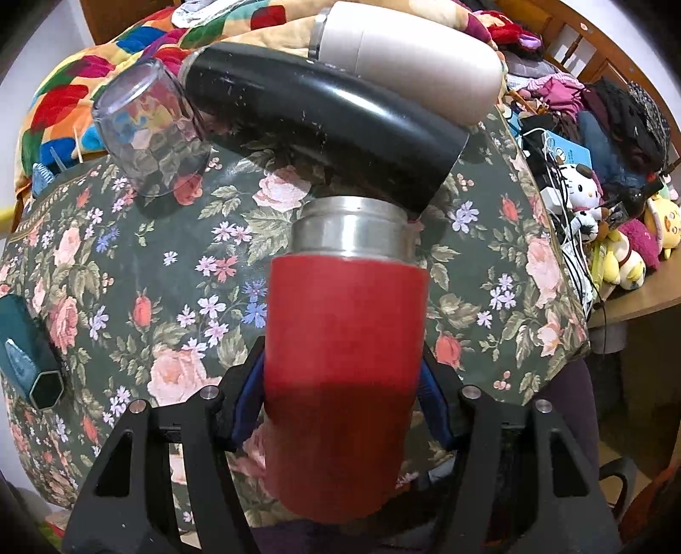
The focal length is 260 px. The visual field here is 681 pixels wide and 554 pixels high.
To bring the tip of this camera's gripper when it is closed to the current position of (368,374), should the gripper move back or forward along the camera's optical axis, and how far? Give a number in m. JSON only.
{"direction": "back", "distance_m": 0.058}

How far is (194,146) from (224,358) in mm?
146

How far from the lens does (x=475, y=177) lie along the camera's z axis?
0.18 meters

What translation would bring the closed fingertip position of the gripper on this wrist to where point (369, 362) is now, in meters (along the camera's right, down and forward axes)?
(0.008, -0.009, -0.058)

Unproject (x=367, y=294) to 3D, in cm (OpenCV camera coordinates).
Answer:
(0.7, 0.6, 7.4)

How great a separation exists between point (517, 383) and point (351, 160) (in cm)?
17.8

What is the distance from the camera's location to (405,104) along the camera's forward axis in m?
0.11

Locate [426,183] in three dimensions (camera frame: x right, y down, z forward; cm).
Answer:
(3.9, -4.3, 11.2)

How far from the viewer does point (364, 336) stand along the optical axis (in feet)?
0.24

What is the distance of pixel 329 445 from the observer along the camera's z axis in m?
0.07

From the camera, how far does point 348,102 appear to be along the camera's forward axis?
0.356 feet

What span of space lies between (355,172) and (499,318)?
130 mm

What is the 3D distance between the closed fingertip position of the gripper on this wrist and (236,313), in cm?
6.0

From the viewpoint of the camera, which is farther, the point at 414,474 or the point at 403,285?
the point at 414,474

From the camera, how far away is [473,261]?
0.16m

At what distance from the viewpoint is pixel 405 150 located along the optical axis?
10.9 centimetres

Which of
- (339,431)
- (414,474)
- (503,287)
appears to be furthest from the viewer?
(503,287)

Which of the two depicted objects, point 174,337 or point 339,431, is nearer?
point 339,431

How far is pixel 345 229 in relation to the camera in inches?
3.22

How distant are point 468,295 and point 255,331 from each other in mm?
130

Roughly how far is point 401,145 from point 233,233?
106 millimetres

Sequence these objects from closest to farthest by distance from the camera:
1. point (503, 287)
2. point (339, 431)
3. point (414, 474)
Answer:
1. point (339, 431)
2. point (414, 474)
3. point (503, 287)

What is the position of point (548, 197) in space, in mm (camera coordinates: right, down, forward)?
(399, -147, 370)

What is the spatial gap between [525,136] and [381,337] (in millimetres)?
688

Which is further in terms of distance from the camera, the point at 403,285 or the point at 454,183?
the point at 454,183

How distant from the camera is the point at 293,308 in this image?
78 mm

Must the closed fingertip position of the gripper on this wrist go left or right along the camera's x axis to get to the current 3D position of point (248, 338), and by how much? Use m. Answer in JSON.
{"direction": "left", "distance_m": 0.051}
